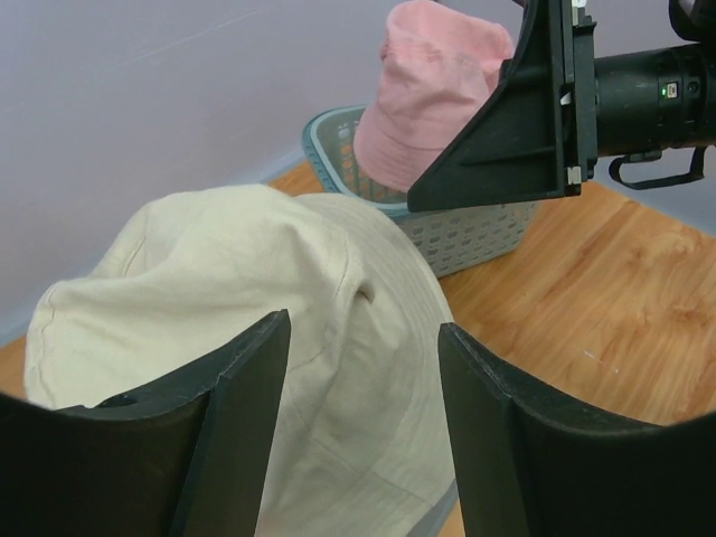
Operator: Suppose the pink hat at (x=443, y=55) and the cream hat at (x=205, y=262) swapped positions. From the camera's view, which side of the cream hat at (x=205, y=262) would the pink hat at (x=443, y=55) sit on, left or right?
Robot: left
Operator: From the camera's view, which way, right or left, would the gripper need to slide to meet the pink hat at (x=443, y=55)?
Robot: right
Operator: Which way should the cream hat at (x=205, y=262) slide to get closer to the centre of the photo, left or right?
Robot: right
